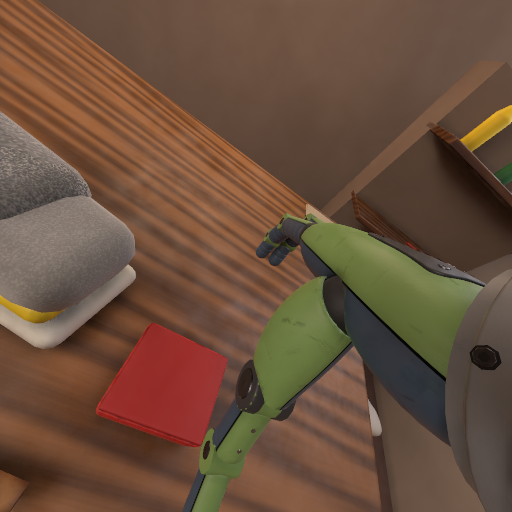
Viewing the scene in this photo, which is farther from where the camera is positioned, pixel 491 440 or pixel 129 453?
pixel 129 453

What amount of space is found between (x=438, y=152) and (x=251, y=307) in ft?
3.885

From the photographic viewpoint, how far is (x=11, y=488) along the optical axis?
20.0cm

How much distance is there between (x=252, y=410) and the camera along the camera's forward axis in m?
0.091

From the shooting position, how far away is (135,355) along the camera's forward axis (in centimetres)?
27.9

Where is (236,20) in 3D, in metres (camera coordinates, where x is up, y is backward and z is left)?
(1.189, -1.114, 0.098)

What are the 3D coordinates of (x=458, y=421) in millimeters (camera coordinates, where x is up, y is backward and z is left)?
(-31, -41, -38)

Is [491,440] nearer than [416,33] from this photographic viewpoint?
Yes

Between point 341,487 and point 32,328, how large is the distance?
1.726 ft

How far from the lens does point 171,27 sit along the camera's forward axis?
118.6 cm

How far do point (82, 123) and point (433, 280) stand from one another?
2.347 ft

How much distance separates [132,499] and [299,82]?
1.619 m

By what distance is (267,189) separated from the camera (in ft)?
2.675

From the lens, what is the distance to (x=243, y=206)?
67.5 cm

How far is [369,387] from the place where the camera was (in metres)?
1.576

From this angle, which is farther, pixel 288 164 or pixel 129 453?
pixel 288 164

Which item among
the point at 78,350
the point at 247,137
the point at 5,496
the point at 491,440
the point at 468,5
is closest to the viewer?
the point at 491,440

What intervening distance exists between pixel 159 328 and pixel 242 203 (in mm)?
465

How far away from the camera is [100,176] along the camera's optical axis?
1.513 feet

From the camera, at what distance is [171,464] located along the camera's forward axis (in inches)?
11.09

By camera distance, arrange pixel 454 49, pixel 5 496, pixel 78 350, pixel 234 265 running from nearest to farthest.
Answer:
pixel 5 496 < pixel 78 350 < pixel 234 265 < pixel 454 49

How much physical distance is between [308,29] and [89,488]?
1658 millimetres

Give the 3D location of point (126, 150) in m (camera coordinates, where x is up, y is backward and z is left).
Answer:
(0.259, -0.542, 0.318)
